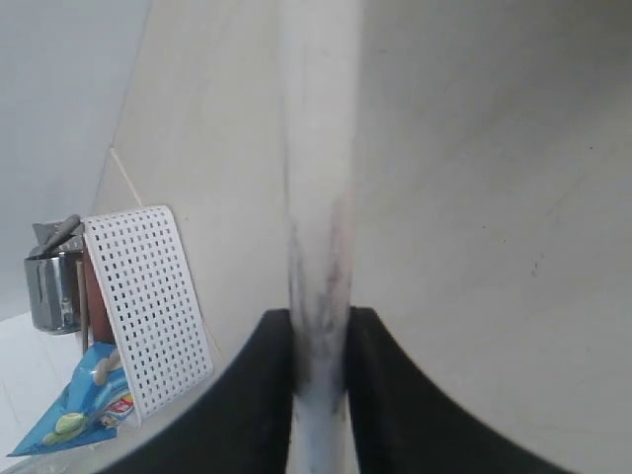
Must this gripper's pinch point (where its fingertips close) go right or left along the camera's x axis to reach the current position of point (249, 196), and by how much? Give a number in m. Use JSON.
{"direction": "left", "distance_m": 0.057}

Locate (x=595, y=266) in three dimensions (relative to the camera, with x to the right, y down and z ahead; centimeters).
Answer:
(12.8, 2.3, 22.3)

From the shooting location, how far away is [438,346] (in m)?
0.301

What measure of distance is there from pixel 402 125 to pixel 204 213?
255 mm

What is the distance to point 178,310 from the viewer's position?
503 mm

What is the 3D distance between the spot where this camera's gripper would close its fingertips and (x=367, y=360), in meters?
0.031

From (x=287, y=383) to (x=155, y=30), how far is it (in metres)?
0.442

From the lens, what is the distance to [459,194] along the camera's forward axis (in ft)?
0.868

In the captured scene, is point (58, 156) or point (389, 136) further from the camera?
point (58, 156)

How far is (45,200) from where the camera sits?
0.619 m

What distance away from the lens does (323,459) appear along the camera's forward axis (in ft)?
0.374

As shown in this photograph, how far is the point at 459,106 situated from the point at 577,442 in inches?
7.16

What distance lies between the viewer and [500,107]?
9.34 inches

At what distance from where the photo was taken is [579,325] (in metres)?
0.235

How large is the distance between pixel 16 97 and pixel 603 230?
1.587 feet

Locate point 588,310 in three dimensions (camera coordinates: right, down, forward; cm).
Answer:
(12.8, 4.5, 23.0)

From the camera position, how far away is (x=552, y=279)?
0.239 m

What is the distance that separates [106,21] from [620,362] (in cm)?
45.8

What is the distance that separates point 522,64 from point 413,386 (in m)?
0.190

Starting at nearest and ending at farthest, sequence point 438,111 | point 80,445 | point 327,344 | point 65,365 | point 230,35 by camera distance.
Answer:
1. point 327,344
2. point 438,111
3. point 230,35
4. point 80,445
5. point 65,365

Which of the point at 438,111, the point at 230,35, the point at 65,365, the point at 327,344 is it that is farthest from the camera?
the point at 65,365

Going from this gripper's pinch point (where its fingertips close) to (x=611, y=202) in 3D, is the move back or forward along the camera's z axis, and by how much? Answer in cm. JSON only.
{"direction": "forward", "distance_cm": 9.2}

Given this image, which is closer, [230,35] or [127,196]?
[230,35]

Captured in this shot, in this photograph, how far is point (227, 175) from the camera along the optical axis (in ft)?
1.412

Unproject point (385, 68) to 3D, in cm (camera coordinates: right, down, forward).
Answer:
(4.1, -8.4, 28.0)

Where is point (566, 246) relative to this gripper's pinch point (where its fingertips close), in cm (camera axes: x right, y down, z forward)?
(11.7, -1.7, 11.1)

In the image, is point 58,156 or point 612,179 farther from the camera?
point 58,156
